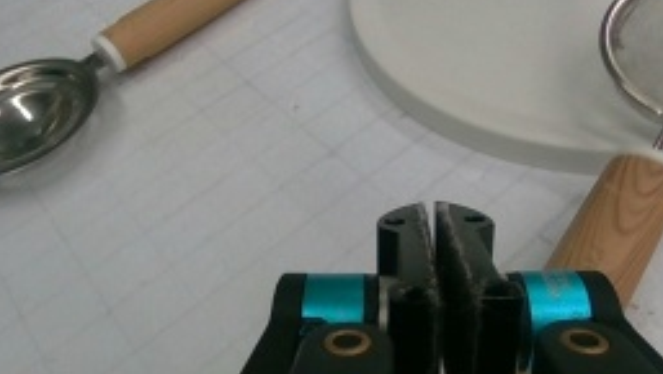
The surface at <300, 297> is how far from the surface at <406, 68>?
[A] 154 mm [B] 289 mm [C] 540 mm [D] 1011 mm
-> A
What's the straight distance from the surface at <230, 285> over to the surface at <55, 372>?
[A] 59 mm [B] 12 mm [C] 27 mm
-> A
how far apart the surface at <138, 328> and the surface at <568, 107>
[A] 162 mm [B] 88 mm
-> A
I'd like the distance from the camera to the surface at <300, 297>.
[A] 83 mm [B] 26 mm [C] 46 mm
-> A
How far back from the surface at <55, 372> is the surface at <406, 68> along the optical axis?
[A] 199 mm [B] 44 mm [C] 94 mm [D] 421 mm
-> B
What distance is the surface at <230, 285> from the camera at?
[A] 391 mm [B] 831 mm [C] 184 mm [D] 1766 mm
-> C
